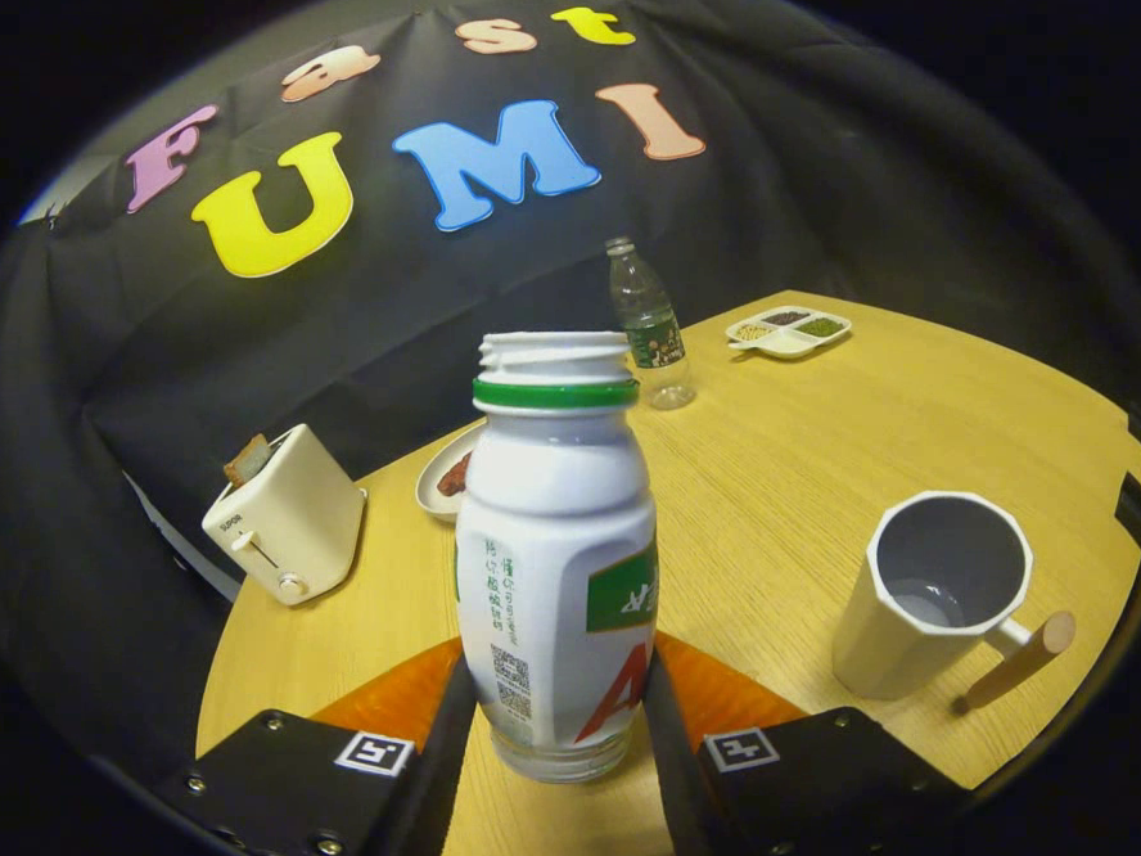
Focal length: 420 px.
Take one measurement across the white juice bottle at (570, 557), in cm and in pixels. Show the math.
Physical size ≈ 4.7 cm
Edges: (456, 557), (655, 557)
Apparent size = 655 − 456 = 199 px
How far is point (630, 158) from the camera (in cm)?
61.5
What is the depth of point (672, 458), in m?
0.402
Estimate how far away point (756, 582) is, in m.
0.241
